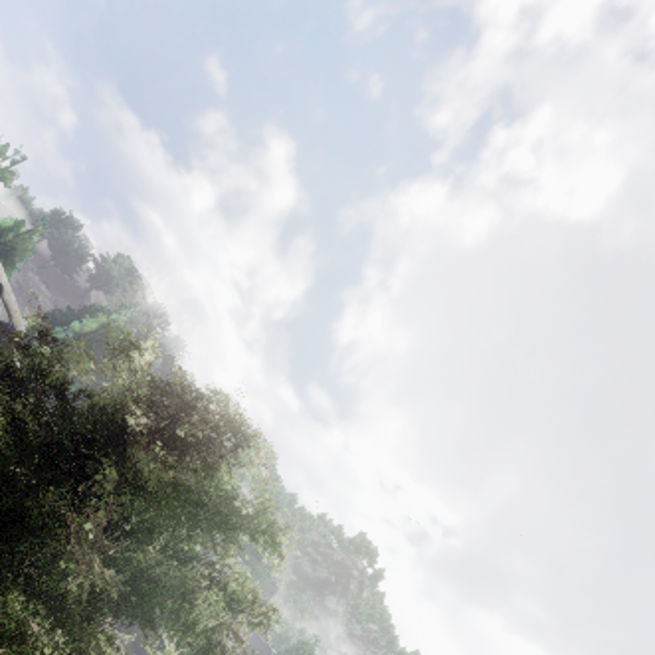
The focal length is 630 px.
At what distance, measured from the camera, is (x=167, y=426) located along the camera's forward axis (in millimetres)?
12197

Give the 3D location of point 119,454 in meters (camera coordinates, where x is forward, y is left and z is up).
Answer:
(10.53, 3.47, -2.18)

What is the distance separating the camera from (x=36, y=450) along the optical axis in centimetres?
1125

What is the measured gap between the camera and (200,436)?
1110 centimetres

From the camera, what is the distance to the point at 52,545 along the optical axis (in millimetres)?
8795

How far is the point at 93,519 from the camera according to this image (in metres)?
9.12

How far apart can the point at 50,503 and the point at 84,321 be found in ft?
112

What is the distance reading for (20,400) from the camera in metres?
10.00

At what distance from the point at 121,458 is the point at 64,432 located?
138 cm

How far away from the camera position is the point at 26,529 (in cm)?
923

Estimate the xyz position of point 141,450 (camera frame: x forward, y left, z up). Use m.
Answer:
(10.26, 3.04, -2.06)

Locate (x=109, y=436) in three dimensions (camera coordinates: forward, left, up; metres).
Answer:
(11.06, 3.80, -1.97)

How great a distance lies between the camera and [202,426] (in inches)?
441

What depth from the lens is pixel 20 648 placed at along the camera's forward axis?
24.7 ft
